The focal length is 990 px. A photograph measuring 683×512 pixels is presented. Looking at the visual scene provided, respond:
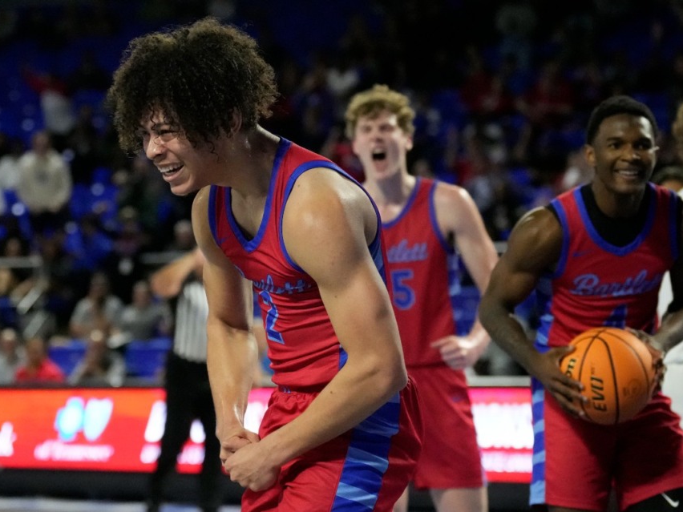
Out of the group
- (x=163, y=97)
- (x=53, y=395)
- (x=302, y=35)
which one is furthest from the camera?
(x=302, y=35)

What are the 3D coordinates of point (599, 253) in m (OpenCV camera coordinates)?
(0.90, -0.01, 3.47)

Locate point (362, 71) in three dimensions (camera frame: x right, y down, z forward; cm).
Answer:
(28, -241, 1293)

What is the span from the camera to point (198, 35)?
252 cm

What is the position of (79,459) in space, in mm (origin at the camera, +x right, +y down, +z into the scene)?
(-2092, 1628, 7913)

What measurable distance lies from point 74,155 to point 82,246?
6.64ft

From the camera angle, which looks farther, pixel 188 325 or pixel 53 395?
pixel 53 395

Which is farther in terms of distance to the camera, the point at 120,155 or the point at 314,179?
the point at 120,155

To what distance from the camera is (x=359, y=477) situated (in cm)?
255

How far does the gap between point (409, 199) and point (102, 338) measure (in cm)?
546

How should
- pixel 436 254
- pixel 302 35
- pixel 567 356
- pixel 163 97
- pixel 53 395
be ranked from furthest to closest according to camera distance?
pixel 302 35 → pixel 53 395 → pixel 436 254 → pixel 567 356 → pixel 163 97

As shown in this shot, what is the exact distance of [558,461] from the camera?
343 centimetres

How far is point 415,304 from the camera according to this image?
4.63m

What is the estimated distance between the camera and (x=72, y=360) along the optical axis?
407 inches

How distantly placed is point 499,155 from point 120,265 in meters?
4.35

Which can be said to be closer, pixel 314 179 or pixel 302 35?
pixel 314 179

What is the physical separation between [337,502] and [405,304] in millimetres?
2197

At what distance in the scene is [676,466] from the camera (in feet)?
11.0

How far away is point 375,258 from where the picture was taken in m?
2.60

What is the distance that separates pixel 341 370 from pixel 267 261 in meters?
0.36

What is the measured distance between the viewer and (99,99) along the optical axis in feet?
48.3

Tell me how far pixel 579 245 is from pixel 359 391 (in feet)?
4.59

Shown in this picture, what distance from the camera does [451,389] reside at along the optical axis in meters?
4.51
